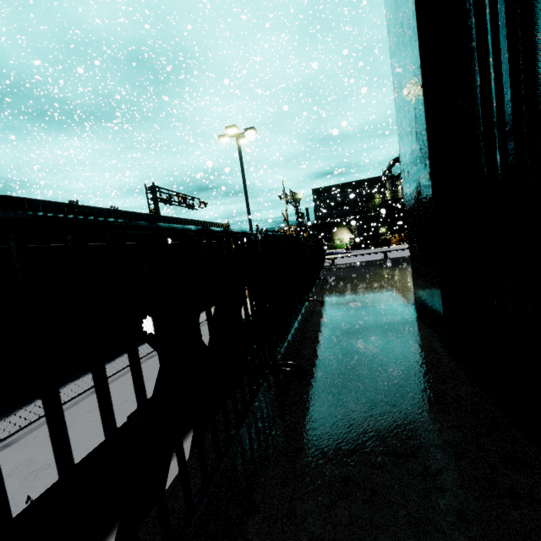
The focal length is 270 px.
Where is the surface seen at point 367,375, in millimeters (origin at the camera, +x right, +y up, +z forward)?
(601, -654, 1680)

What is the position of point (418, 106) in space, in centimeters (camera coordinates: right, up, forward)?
(120, 133, 219)

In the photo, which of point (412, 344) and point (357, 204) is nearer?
point (412, 344)

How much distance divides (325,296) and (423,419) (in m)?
3.05

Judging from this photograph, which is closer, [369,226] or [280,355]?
[280,355]

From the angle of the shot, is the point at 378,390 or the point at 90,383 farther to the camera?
the point at 90,383

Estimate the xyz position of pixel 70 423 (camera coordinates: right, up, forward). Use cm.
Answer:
(-340, -259, 460)

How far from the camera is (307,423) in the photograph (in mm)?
1311

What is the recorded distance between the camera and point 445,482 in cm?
92

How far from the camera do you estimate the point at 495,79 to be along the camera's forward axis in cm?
155

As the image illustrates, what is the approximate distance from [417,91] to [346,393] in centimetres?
236

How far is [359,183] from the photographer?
61.8 metres

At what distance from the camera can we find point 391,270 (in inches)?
241

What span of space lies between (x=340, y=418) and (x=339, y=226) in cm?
6552

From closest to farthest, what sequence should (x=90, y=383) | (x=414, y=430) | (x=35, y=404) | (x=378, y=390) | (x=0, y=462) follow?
(x=414, y=430) < (x=378, y=390) < (x=0, y=462) < (x=35, y=404) < (x=90, y=383)

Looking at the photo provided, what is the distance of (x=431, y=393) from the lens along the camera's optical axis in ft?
4.63

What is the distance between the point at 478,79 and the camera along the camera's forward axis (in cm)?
169

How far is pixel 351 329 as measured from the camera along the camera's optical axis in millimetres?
2568

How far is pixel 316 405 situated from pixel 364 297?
2.63 metres

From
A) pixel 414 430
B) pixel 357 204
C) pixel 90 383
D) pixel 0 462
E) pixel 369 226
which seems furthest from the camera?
pixel 357 204

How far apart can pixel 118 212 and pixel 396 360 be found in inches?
338

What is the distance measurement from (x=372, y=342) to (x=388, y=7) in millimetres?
3273

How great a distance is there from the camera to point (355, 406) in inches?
54.9
